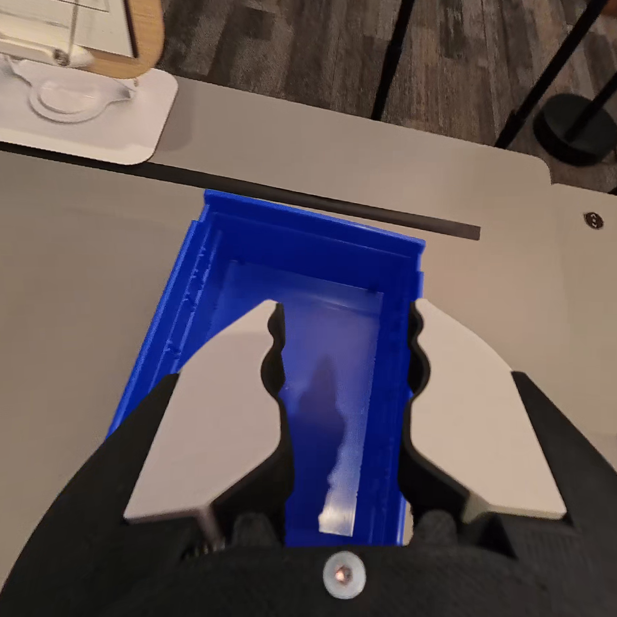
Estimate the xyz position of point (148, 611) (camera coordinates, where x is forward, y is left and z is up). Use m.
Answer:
(0.048, 0.020, -0.040)

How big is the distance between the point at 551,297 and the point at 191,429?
50.7cm

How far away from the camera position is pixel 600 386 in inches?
16.87

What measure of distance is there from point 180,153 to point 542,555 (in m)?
0.535

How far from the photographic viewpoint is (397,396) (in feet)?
0.982

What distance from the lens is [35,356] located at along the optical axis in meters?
0.382

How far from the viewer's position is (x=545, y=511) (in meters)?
0.056

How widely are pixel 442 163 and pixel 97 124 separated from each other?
457mm

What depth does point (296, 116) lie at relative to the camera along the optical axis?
21.01 inches

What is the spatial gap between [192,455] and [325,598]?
0.125ft

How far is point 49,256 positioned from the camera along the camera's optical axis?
425mm

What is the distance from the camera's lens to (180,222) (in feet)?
1.483

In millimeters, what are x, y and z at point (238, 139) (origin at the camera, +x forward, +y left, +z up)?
(509, 87, 223)

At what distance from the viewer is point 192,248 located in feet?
1.099

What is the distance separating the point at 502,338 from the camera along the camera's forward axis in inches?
16.42

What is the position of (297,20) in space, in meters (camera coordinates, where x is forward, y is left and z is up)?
(1.768, 0.027, 1.339)
